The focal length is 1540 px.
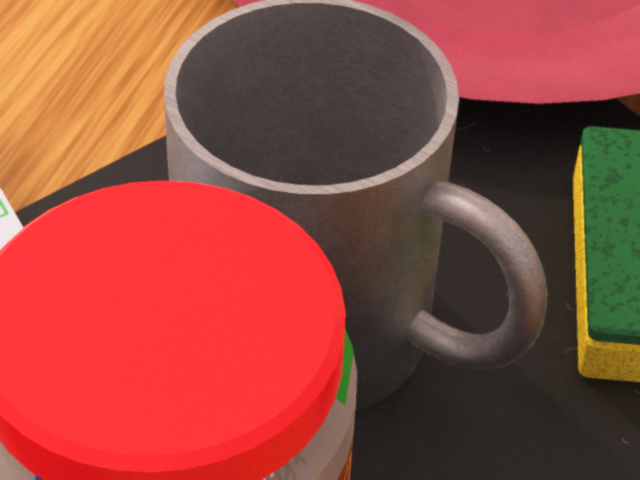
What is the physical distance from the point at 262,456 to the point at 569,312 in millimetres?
228

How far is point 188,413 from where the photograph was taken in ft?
0.86

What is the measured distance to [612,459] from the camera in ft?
1.44

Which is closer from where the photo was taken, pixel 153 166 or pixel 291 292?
pixel 291 292

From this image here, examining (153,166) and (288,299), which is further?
(153,166)

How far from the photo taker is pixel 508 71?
52.9 centimetres

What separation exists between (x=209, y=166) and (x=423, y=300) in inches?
3.36

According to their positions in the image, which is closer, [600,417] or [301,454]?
[301,454]

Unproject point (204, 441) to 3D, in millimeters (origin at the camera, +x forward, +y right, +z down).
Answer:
(258, -19, 34)

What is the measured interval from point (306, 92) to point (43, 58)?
0.14m

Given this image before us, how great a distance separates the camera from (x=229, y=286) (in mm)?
282

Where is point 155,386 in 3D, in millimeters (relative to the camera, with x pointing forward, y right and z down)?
(266, -28, 25)

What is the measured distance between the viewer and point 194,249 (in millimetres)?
287

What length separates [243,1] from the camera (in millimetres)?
541

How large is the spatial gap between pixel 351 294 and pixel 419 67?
66mm

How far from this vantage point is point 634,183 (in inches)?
18.87

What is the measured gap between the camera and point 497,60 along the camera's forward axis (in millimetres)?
536
